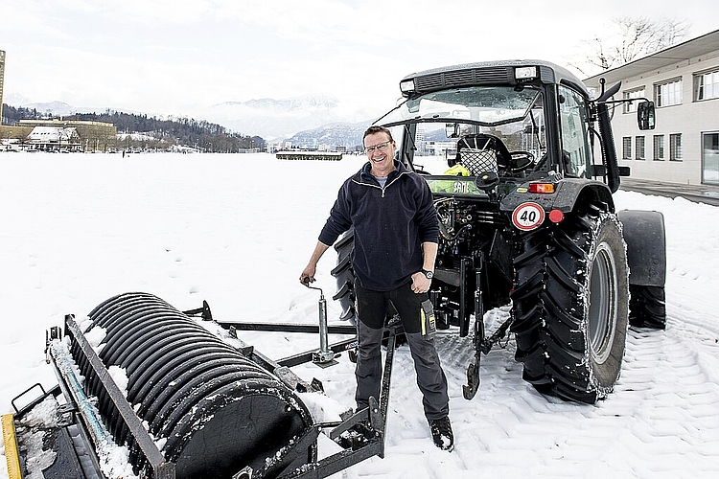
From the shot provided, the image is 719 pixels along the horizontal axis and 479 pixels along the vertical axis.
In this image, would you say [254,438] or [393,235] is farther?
[393,235]

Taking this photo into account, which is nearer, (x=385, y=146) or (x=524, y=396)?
(x=385, y=146)

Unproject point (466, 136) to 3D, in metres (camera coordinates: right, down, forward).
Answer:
(0.88, -0.85, 4.80)

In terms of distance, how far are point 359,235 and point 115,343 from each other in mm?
1458

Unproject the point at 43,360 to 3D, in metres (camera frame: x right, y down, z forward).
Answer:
(-2.52, 0.97, 4.64)

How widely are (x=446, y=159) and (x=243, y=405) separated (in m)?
3.27

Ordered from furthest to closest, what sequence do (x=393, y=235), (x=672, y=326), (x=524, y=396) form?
(x=672, y=326), (x=524, y=396), (x=393, y=235)

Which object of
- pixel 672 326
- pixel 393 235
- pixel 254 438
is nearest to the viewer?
pixel 254 438

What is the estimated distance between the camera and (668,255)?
9242mm

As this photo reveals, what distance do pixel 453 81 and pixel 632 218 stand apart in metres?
2.25

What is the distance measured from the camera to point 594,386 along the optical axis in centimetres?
382

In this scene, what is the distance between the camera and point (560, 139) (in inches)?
172

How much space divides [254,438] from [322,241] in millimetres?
1532

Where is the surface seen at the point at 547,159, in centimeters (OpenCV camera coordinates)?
(141, -60, 437)

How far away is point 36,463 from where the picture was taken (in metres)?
2.77

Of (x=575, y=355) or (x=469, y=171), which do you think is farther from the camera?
(x=469, y=171)

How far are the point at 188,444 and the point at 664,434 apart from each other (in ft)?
9.41

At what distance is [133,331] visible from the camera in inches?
119

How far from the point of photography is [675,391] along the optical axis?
4152 mm

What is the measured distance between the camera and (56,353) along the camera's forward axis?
126 inches

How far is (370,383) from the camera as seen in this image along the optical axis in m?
3.71

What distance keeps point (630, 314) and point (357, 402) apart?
3225mm

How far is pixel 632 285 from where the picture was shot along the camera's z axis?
566 centimetres
